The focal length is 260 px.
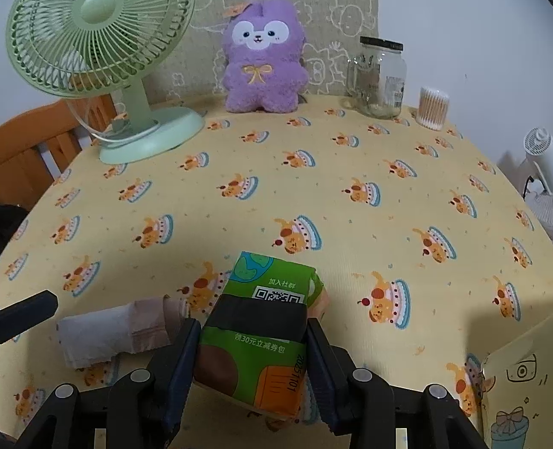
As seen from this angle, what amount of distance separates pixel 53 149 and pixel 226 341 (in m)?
0.721

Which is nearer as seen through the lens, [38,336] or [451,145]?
[38,336]

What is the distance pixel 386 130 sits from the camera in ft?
1.173

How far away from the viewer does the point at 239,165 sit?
0.907ft

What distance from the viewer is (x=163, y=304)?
0.131 meters

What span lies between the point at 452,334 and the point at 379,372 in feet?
0.200

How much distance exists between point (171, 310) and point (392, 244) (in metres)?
0.162

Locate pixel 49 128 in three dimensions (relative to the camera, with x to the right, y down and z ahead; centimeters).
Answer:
(-54.6, -26.9, 43.7)

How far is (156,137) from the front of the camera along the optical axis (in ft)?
1.052

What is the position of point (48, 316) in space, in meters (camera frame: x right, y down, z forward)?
(-0.145, 0.054, 0.113)

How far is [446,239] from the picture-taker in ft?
0.634

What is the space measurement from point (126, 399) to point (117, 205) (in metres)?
0.230

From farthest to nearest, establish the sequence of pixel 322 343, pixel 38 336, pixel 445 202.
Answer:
pixel 445 202 → pixel 38 336 → pixel 322 343

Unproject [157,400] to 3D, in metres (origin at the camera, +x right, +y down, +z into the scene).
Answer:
(-0.036, 0.053, 0.060)

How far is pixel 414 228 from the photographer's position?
0.662ft

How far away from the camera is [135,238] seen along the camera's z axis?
199 millimetres

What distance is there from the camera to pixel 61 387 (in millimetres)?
50

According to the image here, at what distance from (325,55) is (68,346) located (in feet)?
1.840

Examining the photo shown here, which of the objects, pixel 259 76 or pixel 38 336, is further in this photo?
pixel 259 76

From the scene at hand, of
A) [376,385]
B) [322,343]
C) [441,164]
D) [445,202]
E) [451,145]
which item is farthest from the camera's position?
[451,145]

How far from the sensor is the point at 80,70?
0.181 metres

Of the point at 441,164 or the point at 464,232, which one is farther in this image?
the point at 441,164

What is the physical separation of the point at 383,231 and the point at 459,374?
4.86 inches
